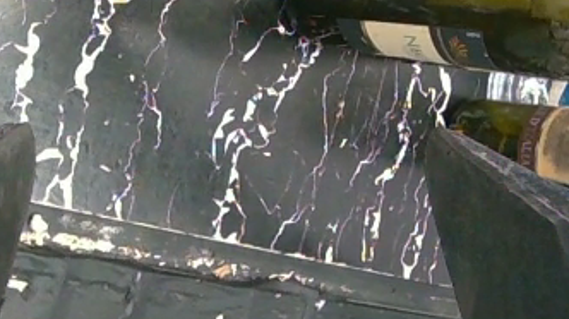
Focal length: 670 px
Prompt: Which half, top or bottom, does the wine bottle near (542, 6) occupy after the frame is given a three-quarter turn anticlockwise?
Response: Bottom

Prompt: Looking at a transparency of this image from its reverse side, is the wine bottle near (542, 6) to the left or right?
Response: Left

